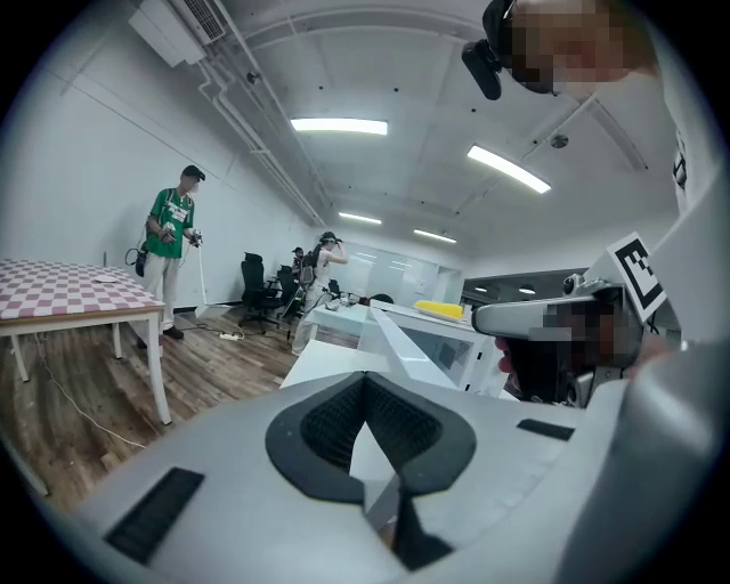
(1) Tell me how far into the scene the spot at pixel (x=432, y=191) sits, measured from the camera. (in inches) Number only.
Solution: 150.2
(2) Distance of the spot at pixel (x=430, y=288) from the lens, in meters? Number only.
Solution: 5.525
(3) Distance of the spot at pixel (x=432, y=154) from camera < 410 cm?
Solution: Yes
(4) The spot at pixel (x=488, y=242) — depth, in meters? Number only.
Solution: 4.249
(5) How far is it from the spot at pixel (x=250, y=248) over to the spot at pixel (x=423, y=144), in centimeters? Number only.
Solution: 393.6
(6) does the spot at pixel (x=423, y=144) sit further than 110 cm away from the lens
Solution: Yes
